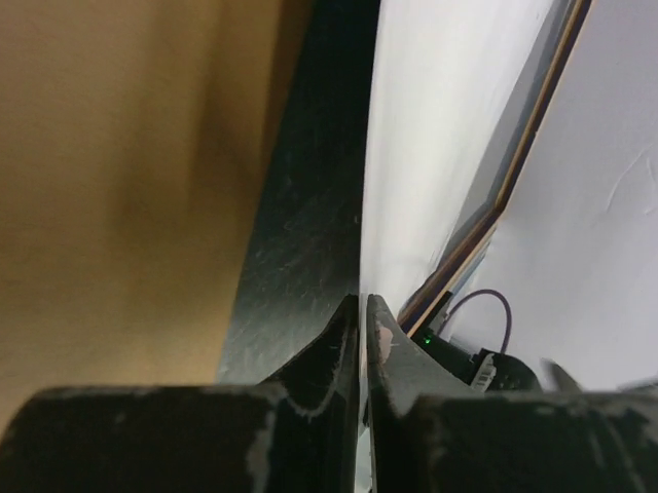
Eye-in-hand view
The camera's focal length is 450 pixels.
in the picture how much farther away the point at (609, 76) is than the point at (225, 151)
41.5 centimetres
How far from the camera would you say the point at (204, 204) is?
12.1 centimetres
The point at (12, 397) — depth?
10.1 centimetres
Give the depth of the point at (517, 202) relative to the camera.
67.3 centimetres
Ranking the point at (296, 380) and the point at (585, 65) by distance from the camera, which comes out farther?
the point at (585, 65)
Let me check the distance from the point at (296, 380) to the point at (517, 202).
67.3 centimetres
